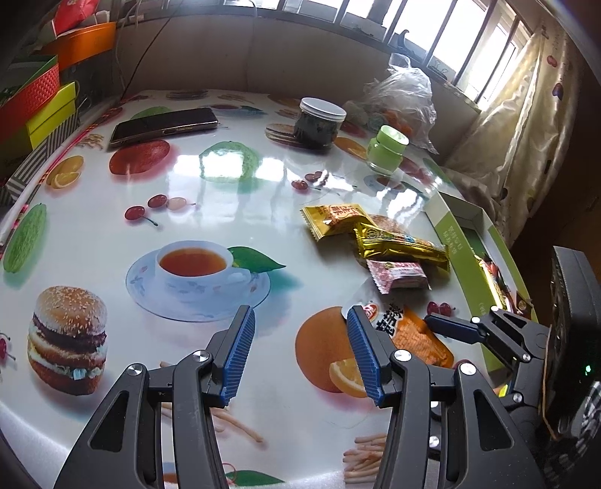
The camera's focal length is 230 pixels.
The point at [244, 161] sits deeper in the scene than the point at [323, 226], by 5.0 centimeters.
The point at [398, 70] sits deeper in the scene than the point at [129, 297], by 20.7 centimeters.
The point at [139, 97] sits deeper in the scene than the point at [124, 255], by 17.7 centimeters.
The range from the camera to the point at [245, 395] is 11.8 centimeters.
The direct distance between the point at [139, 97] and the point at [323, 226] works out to 49.3 centimeters.
